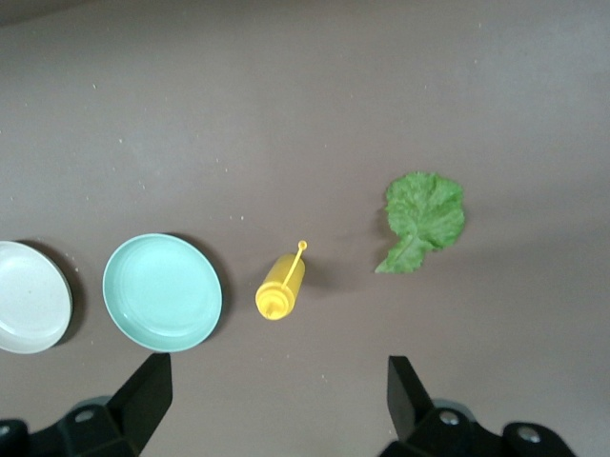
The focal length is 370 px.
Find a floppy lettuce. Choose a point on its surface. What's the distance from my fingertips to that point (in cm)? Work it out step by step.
Where the fingertips would meet: pixel (283, 364), depth ≈ 16.4 cm
Floppy lettuce: pixel (424, 209), depth ≈ 54.0 cm
Forward = object depth - fingertip depth = 54.0 - 16.4 = 37.6 cm
Right of the fingertips ≈ 18.2 cm
Down from the fingertips ≈ -8.9 cm
Distance = √(forward² + right² + down²) = √(37.6² + 18.2² + (-8.9)²) = 42.7 cm
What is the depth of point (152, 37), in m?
0.535
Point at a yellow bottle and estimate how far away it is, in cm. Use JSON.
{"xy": [278, 290], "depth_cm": 43.6}
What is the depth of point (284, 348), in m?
0.611
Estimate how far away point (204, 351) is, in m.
0.627
